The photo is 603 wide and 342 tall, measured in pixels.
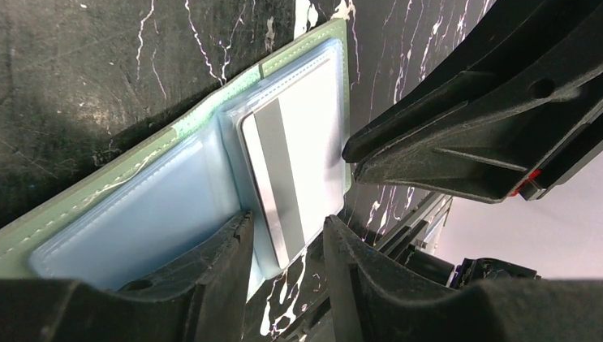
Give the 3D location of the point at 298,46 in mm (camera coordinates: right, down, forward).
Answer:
(-1, -50, 141)

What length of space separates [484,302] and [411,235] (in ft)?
1.542

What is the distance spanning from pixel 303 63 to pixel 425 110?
0.208 ft

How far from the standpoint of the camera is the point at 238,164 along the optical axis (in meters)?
0.125

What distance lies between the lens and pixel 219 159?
0.121m

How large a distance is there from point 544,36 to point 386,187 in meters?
0.183

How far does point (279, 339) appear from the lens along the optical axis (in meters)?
0.234

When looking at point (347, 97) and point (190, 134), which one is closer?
point (190, 134)

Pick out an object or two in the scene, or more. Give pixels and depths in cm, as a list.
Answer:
- pale credit card (290, 176): 14.8 cm

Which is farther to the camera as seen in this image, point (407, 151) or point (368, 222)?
point (368, 222)

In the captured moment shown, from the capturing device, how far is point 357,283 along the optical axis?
0.078 metres

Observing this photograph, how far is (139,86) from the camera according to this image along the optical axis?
0.310 ft

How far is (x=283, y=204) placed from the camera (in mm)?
151

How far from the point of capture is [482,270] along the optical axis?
40.4 cm

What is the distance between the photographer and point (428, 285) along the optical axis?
75 millimetres

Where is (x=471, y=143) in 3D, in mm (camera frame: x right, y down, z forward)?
(79, -13, 164)

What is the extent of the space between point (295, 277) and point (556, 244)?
23.10 inches

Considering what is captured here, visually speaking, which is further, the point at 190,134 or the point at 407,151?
the point at 407,151
